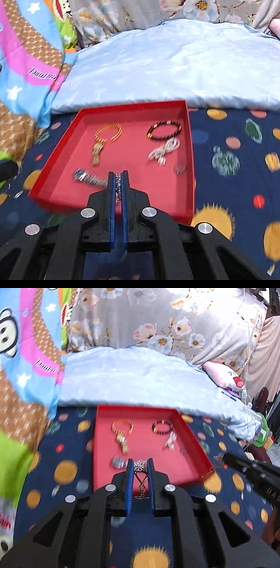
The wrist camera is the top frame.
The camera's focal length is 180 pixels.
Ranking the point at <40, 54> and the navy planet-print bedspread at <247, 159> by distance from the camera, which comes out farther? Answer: the point at <40, 54>
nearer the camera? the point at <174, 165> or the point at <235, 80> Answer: the point at <174, 165>
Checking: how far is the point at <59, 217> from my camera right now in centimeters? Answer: 25.0 centimeters
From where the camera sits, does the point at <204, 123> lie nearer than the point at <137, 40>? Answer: yes
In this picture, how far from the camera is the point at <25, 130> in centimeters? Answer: 40.7 centimeters
